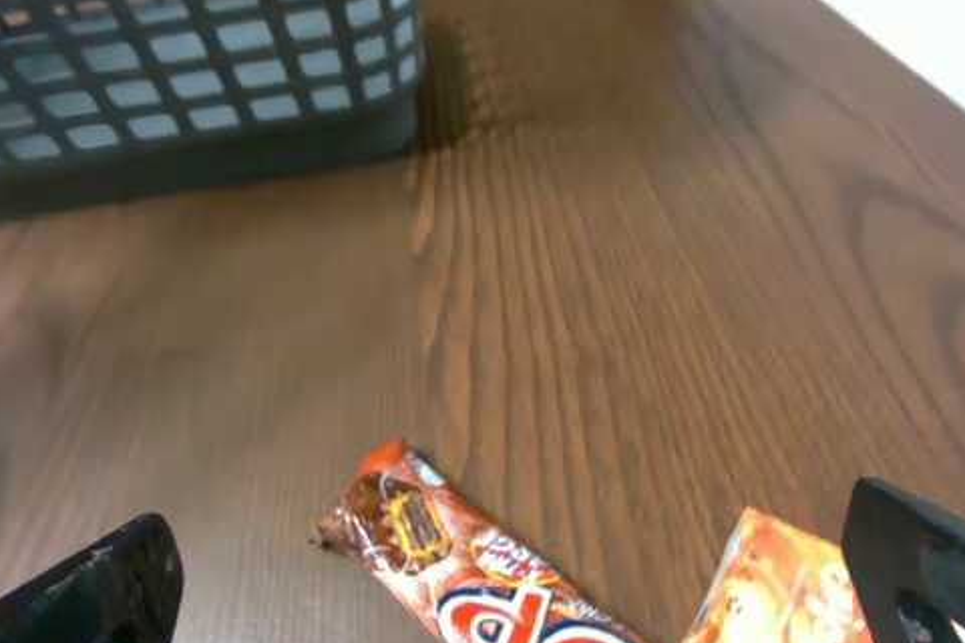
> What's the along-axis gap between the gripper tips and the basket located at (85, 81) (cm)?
approximately 29.2 cm
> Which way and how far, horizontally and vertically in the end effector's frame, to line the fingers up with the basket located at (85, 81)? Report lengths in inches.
left 8.6 in, then up 1.7 in
